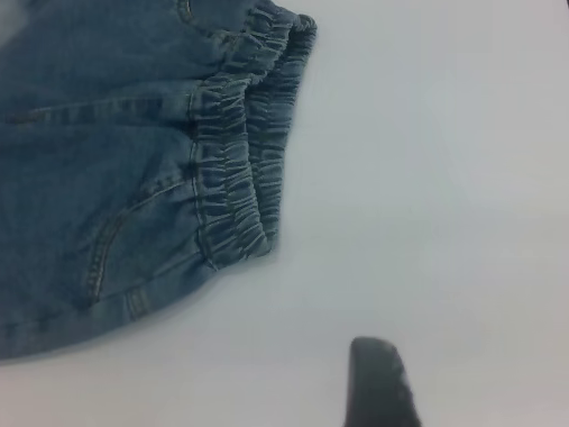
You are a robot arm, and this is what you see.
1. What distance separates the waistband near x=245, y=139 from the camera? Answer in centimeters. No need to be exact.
About 50 cm
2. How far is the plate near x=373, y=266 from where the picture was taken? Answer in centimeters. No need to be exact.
Can't see any plate
